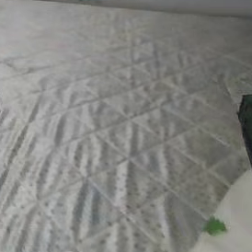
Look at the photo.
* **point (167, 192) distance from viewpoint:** 25.4 in.
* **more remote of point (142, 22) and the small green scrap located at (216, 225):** Point (142, 22).
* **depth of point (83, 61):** 39.2 in.
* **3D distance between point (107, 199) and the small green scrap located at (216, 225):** 7.8 in.
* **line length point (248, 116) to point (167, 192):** 21.7 in.
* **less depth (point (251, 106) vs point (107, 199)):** Point (251, 106).
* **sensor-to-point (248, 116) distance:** 4.1 in.
